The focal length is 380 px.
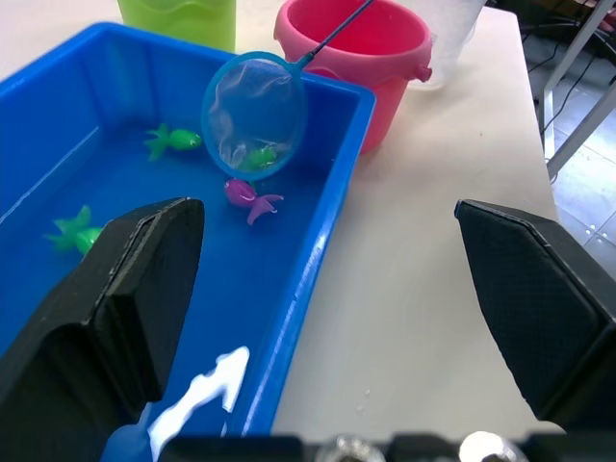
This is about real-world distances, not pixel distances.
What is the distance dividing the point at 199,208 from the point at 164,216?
0.89 inches

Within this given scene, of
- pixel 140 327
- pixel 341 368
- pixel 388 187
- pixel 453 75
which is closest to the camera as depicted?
pixel 140 327

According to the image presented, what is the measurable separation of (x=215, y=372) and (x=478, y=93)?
410 mm

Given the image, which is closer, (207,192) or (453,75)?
(207,192)

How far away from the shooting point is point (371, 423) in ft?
0.62

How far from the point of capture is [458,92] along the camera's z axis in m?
0.42

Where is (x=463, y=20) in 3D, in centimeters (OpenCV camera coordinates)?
(14.2, -18.9, 33.7)

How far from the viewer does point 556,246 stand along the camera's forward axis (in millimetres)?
66

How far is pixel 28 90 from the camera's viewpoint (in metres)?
0.21

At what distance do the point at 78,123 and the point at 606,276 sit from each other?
28.9 cm

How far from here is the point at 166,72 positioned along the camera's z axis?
0.26 m

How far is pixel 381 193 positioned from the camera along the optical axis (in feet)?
0.96

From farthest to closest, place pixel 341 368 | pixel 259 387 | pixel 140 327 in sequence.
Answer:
pixel 341 368 > pixel 259 387 > pixel 140 327

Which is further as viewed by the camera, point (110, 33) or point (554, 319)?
point (110, 33)

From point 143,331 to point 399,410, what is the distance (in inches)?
6.81

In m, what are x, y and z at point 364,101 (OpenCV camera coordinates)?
(0.037, -0.081, 0.236)

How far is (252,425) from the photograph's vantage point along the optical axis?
117mm

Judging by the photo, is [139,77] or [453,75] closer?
[139,77]

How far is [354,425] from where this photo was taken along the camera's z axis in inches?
7.41

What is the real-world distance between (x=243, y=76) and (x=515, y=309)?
0.655ft

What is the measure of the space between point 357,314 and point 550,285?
0.17 metres

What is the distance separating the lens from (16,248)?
0.21 meters

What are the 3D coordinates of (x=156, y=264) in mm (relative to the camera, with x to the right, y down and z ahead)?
(-26, 6, 65)
